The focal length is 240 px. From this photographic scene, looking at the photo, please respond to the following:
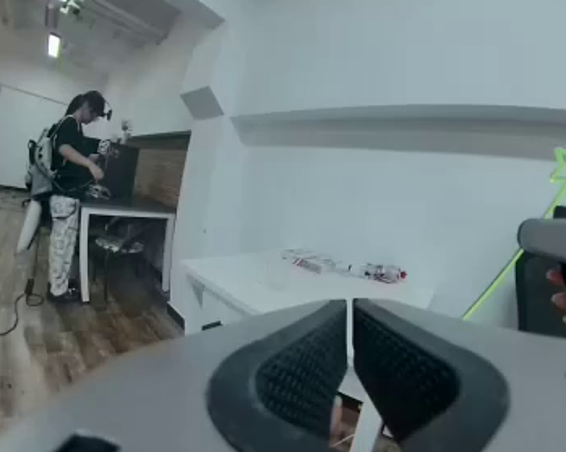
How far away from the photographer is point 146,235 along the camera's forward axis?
2.113 m

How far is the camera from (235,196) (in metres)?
1.664

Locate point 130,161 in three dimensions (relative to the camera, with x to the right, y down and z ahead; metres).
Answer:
(-1.461, -0.546, 2.183)

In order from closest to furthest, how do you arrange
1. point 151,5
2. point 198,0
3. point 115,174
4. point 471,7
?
1. point 471,7
2. point 198,0
3. point 115,174
4. point 151,5

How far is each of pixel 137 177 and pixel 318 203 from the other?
2.780 m

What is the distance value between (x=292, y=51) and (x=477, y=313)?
5.186 feet

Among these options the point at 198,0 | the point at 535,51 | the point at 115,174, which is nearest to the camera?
the point at 535,51

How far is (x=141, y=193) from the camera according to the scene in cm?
287.7

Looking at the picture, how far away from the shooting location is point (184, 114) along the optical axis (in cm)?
199.7

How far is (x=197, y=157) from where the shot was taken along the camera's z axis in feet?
5.456

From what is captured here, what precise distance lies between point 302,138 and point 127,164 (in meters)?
1.799

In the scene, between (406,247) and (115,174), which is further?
(115,174)

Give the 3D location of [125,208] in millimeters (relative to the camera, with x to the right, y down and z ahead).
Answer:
(-1280, -100, 1924)

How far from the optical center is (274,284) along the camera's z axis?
86.7 cm

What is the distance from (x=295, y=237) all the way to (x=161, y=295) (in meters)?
1.546

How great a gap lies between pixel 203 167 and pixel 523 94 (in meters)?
1.732

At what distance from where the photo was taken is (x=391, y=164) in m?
0.976

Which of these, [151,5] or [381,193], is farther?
[151,5]

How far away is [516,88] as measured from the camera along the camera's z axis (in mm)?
500

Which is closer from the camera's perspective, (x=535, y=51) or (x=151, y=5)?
(x=535, y=51)

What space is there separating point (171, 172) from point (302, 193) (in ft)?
5.501

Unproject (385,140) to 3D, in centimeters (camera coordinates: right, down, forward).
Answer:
(45.5, -38.4, 98.7)

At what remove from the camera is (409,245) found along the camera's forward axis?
3.109 ft
